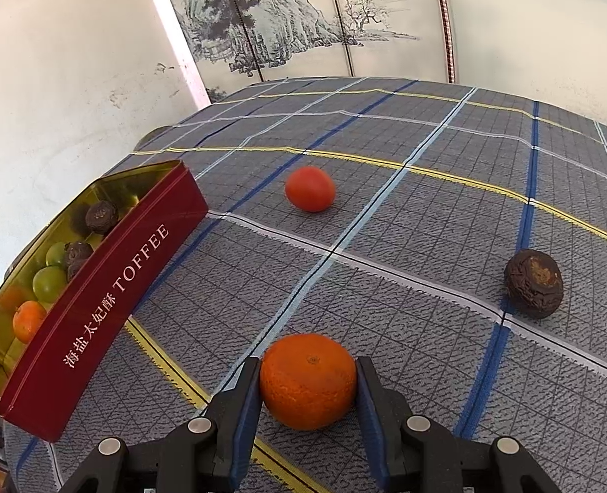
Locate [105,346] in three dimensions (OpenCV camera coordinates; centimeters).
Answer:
(-13.2, 6.2, 16.6)

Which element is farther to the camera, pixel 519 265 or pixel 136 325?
pixel 136 325

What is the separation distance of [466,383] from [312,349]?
0.220 feet

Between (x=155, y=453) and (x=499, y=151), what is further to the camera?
(x=499, y=151)

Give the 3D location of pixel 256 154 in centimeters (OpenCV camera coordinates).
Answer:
(-5.1, -10.1, 32.4)

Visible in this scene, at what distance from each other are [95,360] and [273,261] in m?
0.137

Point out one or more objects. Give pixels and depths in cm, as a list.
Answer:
- orange (308, 381): 9.5 cm
- tin (110, 293): 17.2 cm
- red tomato (310, 188): 20.3 cm
- dark brown fruit (533, 283): 11.0 cm

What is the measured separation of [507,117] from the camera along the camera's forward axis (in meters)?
0.292

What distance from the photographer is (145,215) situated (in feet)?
0.646

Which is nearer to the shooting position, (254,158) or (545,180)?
(545,180)

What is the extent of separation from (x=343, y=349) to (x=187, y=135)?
49.9cm

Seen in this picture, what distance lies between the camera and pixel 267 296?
0.554ft

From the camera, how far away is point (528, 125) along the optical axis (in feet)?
0.889

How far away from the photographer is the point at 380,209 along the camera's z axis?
20.3cm

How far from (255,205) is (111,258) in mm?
117

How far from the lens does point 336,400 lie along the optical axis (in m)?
0.093

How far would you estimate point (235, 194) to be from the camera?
0.266 metres

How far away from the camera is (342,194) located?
227 mm
